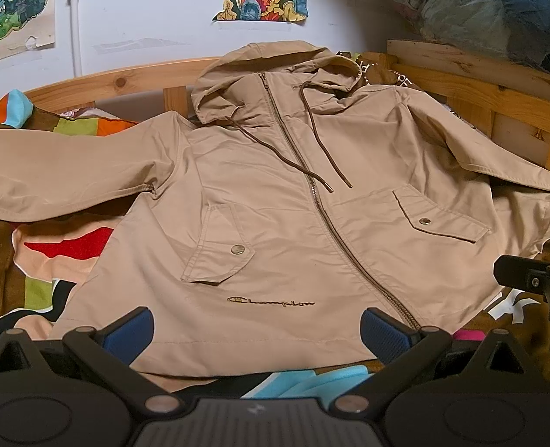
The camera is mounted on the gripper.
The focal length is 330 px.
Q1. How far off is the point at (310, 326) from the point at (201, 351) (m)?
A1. 0.079

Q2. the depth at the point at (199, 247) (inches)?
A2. 11.8

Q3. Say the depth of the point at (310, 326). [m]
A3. 0.226

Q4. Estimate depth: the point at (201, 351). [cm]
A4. 20.1

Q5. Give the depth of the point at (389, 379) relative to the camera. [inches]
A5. 2.6

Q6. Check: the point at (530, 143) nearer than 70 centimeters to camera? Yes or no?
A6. Yes.

